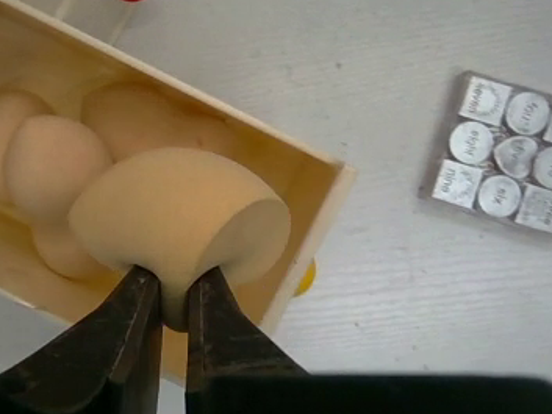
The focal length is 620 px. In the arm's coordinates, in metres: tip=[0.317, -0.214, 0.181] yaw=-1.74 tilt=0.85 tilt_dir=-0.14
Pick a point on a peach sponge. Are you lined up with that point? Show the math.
Peach sponge: pixel (177, 225)
Spot straight below the gripper: (178, 276)
Offset right in the picture ≈ 0.001 m
Offset up in the picture ≈ 0.013 m
Picture right, in the arm's axes = (cos(yaw), sin(yaw)) = (cos(-1.74), sin(-1.74)) = (-0.168, -0.986)
Picture up, in the arm's axes = (-sin(yaw), cos(yaw)) = (0.986, -0.168)
Move = offset right * picture right + offset up * picture up = 0.001 * (-0.168, -0.986) + 0.013 * (0.986, -0.168) = (0.013, -0.003) m
Goal = tip + move = (0.317, -0.214) + (0.013, -0.003) = (0.330, -0.217) m
Distance to move = sqrt(0.013^2 + (-0.003)^2) = 0.013 m
Lined up (within 0.02 m)? 0.013 < 0.02, so yes
